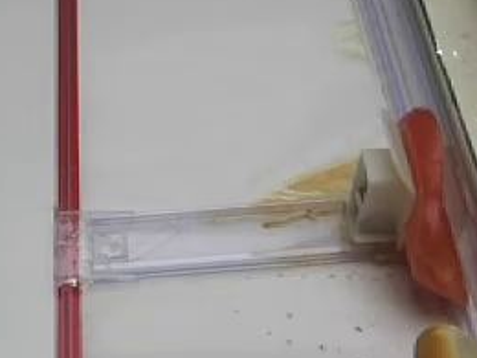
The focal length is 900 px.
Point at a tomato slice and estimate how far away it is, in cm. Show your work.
Pixel: (430, 246)
Edges: (413, 111), (439, 295)
Span in the image = √((439 − 413)² + (295 − 111)²) = 186 px
True span ≈ 7.8 cm
Depth = focal length × true span / span in the image = 900 × 7.8 / 186 = 37.7 cm
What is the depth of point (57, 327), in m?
0.385
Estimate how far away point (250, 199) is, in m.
0.422
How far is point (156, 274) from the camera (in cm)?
39.9
